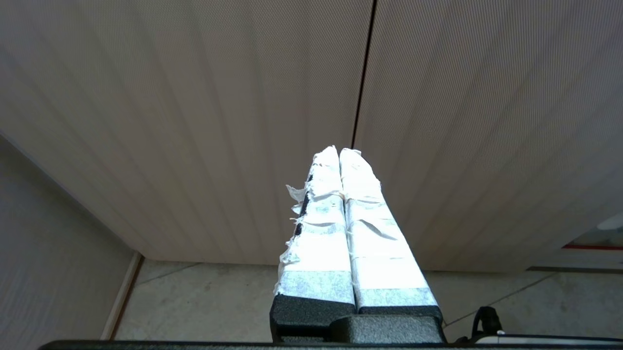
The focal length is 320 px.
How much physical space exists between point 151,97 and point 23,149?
0.234 metres

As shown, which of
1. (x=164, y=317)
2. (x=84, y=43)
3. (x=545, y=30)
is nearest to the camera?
(x=545, y=30)

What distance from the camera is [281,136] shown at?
14.34 inches

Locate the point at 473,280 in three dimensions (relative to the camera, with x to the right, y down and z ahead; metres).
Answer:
(0.376, 0.238, 0.741)

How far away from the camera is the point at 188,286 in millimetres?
731

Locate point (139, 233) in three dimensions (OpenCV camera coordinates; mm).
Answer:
(-331, 103, 602)

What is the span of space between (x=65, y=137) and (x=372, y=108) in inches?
14.58

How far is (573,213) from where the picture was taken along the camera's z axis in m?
0.485

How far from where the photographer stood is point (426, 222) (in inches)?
20.55

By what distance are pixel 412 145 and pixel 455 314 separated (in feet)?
1.683

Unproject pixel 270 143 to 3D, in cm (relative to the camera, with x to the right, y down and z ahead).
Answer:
(-5.0, -4.2, 37.4)

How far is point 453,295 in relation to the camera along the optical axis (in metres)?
0.722

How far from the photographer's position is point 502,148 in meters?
0.368

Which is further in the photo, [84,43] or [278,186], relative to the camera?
[278,186]

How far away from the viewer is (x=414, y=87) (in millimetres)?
302

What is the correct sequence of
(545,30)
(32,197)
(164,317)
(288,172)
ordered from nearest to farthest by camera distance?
1. (545,30)
2. (288,172)
3. (32,197)
4. (164,317)

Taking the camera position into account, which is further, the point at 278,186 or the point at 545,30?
the point at 278,186

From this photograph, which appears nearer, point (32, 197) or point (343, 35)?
point (343, 35)

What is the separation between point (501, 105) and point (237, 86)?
0.262 metres

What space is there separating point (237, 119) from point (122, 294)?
0.580 metres

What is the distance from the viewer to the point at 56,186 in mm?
515

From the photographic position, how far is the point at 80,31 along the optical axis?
271 mm

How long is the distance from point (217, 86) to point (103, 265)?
53.9cm
